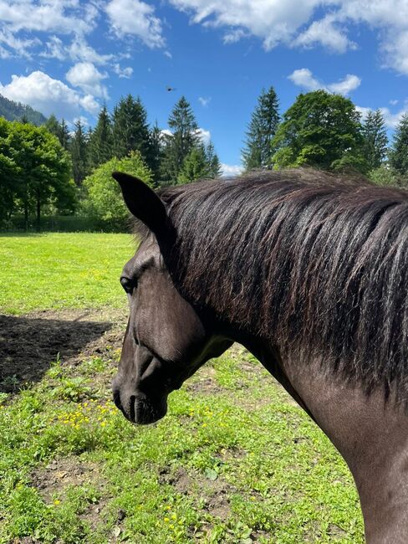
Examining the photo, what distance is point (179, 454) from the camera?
3.46 meters

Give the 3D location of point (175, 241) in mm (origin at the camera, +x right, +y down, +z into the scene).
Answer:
(-106, -115, 1373)

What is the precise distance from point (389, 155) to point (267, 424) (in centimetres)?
4872

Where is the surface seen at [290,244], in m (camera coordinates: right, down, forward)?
(0.27, -0.09, 1.14)

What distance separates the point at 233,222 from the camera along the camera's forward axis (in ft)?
4.15

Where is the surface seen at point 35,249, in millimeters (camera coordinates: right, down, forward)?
(-8851, -1164, 19094)

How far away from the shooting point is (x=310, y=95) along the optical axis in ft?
117

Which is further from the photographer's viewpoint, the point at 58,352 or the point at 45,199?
the point at 45,199

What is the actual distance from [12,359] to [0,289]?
17.2ft

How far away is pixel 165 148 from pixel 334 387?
58.8 m

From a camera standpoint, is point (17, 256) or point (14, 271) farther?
point (17, 256)

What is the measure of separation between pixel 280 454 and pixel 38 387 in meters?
2.96

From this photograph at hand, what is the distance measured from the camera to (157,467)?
128 inches

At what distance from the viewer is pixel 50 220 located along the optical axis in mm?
42250

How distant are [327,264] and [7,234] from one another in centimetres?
3491

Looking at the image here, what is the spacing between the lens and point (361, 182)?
4.35 ft

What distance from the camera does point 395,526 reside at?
92cm

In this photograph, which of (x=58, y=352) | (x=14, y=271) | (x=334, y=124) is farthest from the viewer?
(x=334, y=124)

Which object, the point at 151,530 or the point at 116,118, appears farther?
the point at 116,118

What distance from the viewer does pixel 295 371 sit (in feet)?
3.89

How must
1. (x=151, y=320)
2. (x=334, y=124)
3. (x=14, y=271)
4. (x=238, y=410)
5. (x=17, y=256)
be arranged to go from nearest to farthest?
(x=151, y=320)
(x=238, y=410)
(x=14, y=271)
(x=17, y=256)
(x=334, y=124)

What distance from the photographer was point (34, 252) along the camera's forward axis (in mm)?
18062

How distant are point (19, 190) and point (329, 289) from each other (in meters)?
41.9
